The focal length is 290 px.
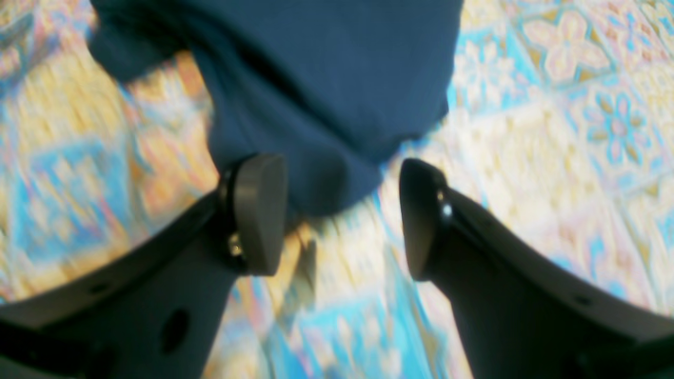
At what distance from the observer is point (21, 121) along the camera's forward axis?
23.3cm

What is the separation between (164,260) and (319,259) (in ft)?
0.484

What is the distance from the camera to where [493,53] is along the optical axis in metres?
0.262

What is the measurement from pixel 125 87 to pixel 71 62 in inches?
2.35

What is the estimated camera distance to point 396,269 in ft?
0.669

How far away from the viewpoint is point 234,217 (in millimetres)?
86

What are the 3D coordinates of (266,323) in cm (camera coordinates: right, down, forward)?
(-4.7, 8.9, 19.3)

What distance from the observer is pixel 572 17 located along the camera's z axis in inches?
10.85

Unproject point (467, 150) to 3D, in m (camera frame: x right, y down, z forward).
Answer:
(0.105, -0.032, 0.232)

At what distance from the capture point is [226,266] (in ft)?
0.296

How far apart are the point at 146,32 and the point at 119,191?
147 millimetres

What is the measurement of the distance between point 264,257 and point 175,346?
32mm

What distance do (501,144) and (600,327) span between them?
0.220 m

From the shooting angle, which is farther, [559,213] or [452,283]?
[559,213]

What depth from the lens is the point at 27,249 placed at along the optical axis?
20.5 centimetres

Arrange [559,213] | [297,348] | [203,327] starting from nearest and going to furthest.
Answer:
[203,327], [297,348], [559,213]

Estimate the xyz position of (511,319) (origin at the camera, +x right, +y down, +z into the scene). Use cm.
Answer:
(3.7, 2.8, 6.1)

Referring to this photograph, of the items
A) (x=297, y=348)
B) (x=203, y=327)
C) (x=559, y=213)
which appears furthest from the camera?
(x=559, y=213)

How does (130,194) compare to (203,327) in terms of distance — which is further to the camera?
(130,194)

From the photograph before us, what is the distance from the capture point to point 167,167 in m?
0.224

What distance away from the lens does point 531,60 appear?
260 mm

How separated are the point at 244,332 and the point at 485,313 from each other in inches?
6.65

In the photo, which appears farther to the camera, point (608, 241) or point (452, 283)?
point (608, 241)
